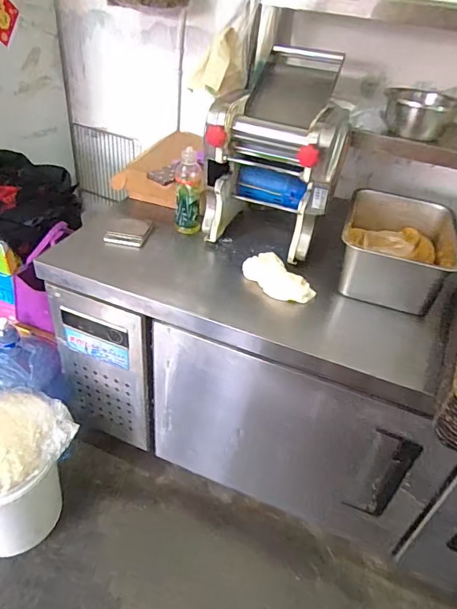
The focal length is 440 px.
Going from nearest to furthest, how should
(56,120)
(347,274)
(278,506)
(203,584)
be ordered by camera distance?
(347,274), (203,584), (278,506), (56,120)

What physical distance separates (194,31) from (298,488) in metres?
1.513

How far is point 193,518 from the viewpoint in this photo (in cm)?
138.3

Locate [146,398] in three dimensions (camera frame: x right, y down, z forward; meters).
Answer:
(-0.225, 0.260, 1.210)

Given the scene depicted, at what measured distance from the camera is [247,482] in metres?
1.442

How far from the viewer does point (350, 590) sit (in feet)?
4.131

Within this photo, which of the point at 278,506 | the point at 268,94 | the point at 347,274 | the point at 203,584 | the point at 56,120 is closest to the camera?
the point at 347,274

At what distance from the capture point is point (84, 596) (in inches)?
49.29

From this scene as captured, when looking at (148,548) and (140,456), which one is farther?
(140,456)

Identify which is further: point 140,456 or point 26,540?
point 140,456

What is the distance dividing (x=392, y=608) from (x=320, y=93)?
1.418 metres

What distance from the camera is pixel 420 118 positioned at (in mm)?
1097

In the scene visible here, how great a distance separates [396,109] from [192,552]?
1.367 m

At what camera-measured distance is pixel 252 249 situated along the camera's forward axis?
47.57 inches

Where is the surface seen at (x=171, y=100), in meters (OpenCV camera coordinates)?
(-0.206, -0.737, 1.583)

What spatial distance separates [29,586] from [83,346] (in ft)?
2.308

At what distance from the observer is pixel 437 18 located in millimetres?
1185

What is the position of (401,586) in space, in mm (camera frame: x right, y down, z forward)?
(496, 808, 1259)

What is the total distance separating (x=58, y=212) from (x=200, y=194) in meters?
0.578

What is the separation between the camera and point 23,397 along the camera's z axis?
45.81 inches

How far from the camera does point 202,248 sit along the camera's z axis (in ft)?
4.097

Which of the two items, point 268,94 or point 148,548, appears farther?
point 148,548

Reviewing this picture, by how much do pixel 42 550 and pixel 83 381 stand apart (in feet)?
1.682
